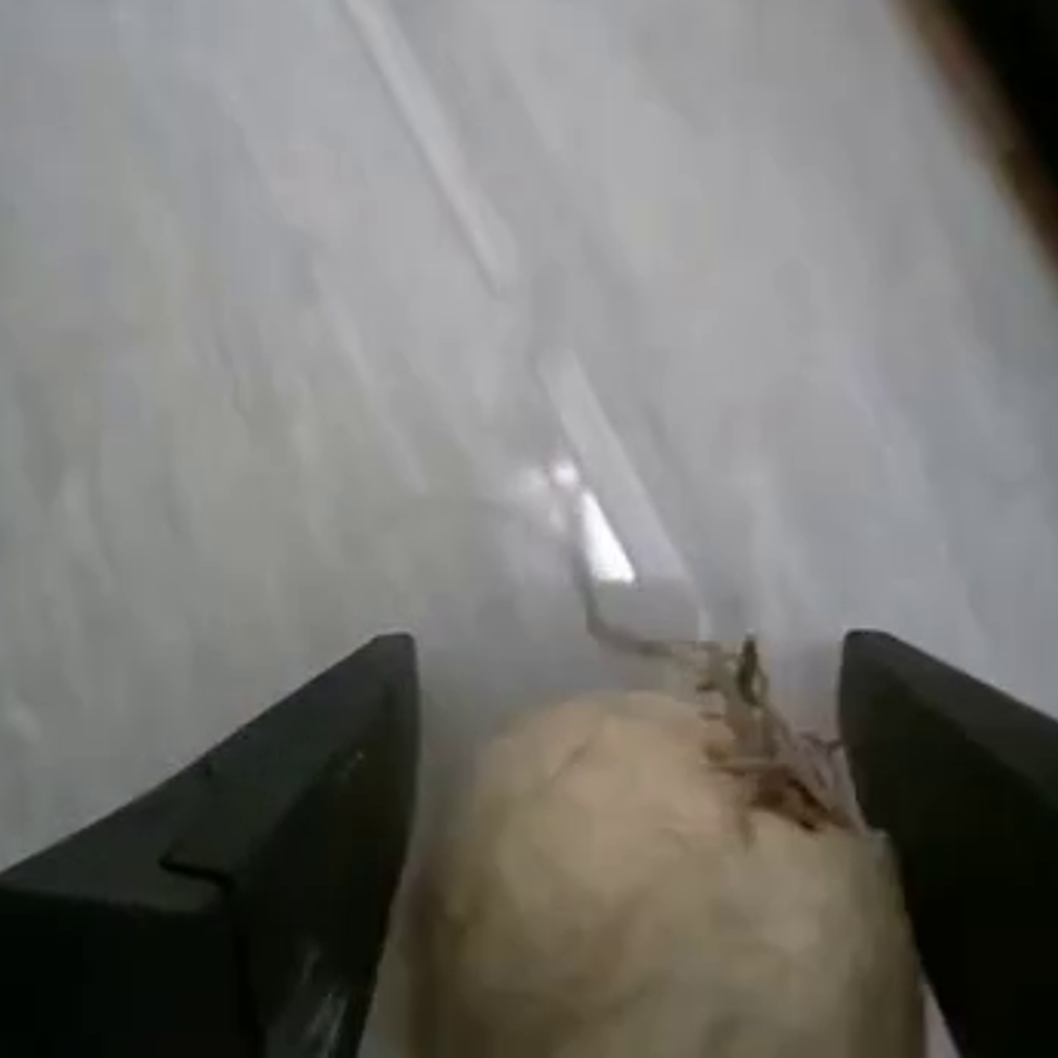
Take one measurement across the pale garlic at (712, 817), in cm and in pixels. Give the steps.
Real span ≈ 3.9 cm
Edges: (455, 817), (860, 817)
Span in pixels = 860 - 455 = 405 px
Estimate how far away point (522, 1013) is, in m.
0.086
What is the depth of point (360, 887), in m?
0.084
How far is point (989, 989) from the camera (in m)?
0.078
